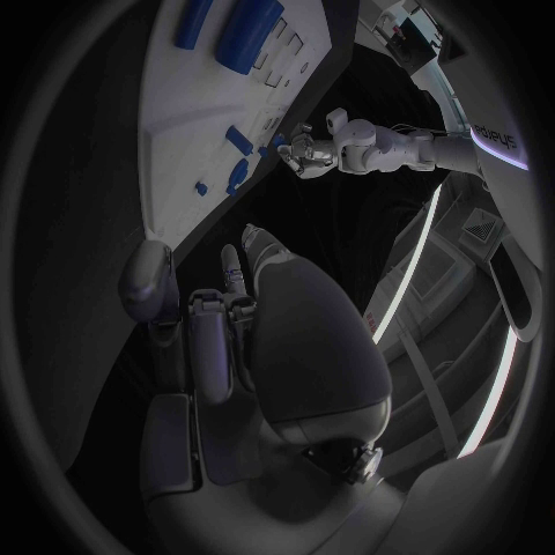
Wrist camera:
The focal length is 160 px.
Input: The surface at (378, 234) and the surface at (164, 200): which of them is farther from the lens?
A. the surface at (378, 234)
B. the surface at (164, 200)
Output: A. the surface at (378, 234)
Input: Work out how far the surface at (372, 226) is from the camera's viewpoint.
A. 89.6 centimetres
B. 291.5 centimetres
C. 525.9 centimetres
D. 161.6 centimetres
Output: A. 89.6 centimetres
Input: Hey, which is nearer the camera, the surface at (157, 142) or the surface at (158, 222)?
A. the surface at (157, 142)
B. the surface at (158, 222)
Output: A. the surface at (157, 142)
Input: Determine whether the surface at (171, 231) is located at a distance greater than 50 centimetres from the camera.
A. Yes
B. No
Output: B. No
